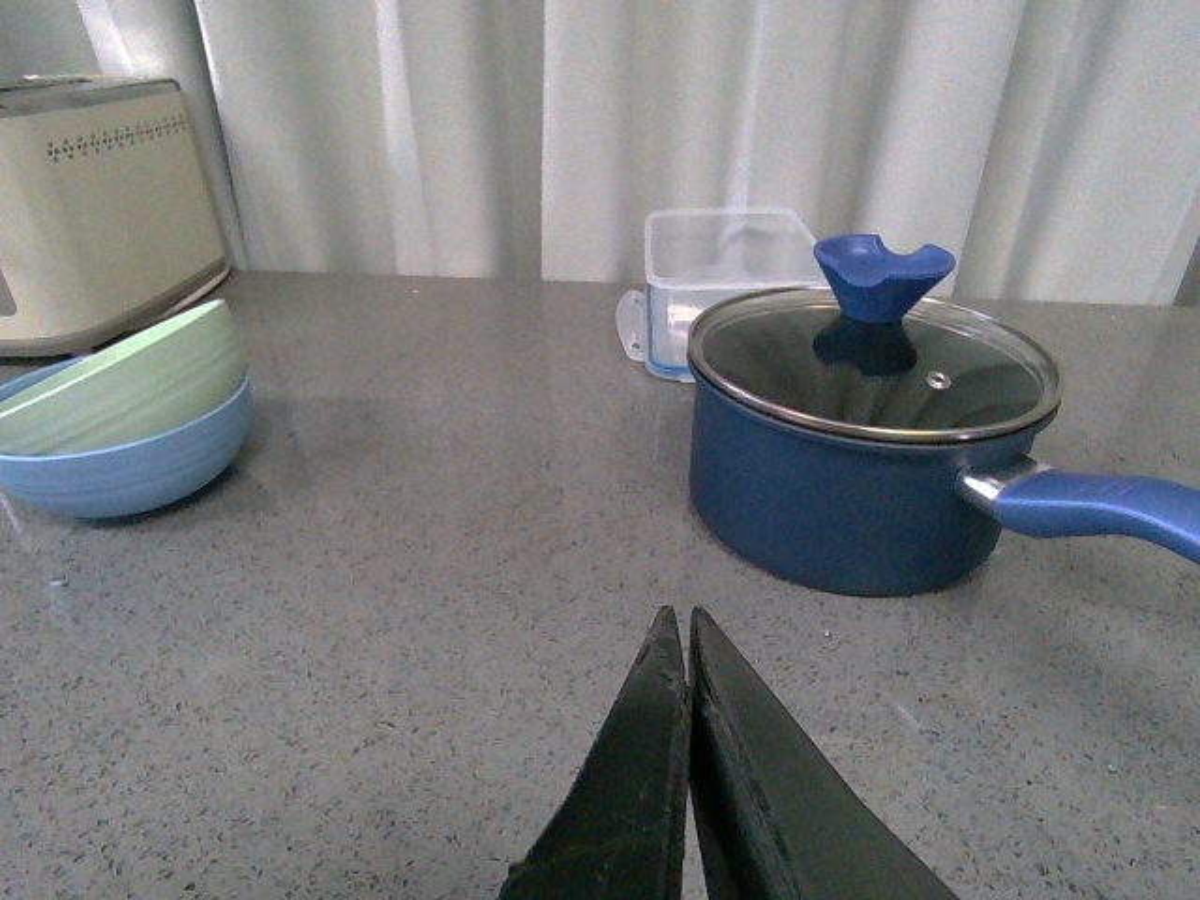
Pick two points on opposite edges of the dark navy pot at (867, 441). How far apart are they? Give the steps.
True size ≈ 14.7 cm
Opposite edges: (941, 250), (946, 586)
Apparent size = √((946 - 941)² + (586 - 250)²) = 336 px
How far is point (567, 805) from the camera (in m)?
0.07
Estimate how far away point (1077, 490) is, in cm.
25.6
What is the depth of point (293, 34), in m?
0.64
